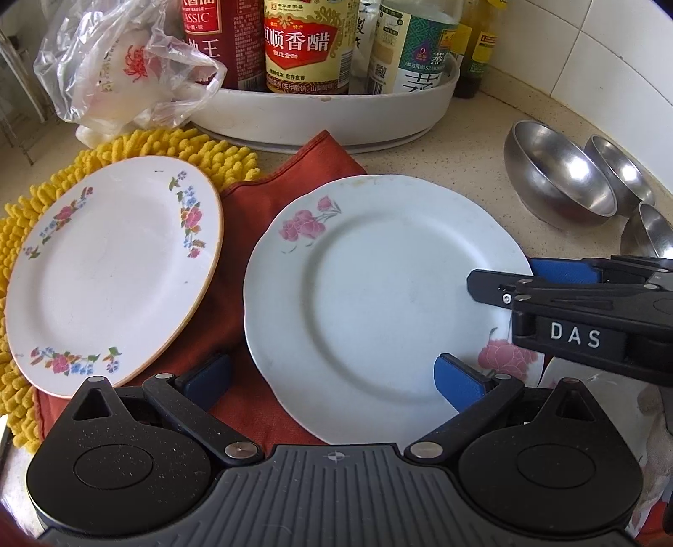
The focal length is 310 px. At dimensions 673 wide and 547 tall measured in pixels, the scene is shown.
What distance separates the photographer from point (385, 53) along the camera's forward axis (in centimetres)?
18.7

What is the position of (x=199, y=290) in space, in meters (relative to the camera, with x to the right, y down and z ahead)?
(-0.065, 0.003, 0.140)

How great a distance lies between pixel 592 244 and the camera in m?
0.23

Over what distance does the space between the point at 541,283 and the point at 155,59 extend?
264 millimetres

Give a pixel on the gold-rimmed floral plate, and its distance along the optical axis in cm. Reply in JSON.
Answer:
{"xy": [109, 269], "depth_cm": 15.5}

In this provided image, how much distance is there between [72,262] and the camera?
0.15 meters

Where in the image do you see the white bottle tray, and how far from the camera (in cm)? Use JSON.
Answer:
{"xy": [328, 113], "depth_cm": 19.3}

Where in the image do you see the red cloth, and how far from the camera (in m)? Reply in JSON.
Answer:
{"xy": [269, 197], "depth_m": 0.185}

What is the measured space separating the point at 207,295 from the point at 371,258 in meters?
0.09

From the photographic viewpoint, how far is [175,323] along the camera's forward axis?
13.2 cm

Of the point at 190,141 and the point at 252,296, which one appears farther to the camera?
the point at 190,141

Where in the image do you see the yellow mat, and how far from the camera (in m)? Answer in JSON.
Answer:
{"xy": [176, 152], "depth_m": 0.207}

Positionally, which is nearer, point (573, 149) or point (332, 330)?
point (332, 330)

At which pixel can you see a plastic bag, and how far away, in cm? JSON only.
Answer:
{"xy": [122, 71], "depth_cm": 16.4}

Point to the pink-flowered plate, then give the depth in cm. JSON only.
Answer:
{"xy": [378, 303], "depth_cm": 16.8}

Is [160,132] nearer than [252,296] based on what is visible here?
No

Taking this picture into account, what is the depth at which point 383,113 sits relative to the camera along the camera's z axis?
20.4 cm

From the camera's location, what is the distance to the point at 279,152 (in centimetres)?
23.1

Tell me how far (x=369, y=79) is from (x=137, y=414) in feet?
0.89

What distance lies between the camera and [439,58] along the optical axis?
0.595 feet

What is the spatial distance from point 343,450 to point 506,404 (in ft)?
0.16

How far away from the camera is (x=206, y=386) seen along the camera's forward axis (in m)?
0.11

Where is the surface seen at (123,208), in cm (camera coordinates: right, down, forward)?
(-14.6, -5.2, 17.7)
